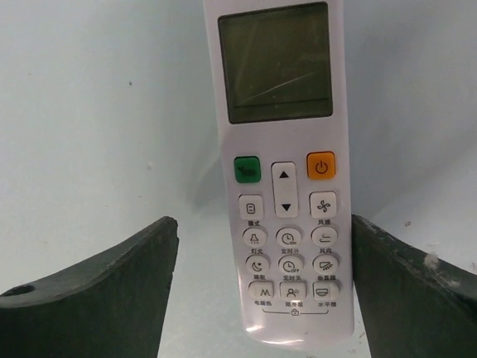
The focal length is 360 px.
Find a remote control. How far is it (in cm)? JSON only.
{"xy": [272, 20], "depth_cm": 11.2}
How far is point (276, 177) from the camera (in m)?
0.124
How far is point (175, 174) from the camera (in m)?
0.157
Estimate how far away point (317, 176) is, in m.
0.122
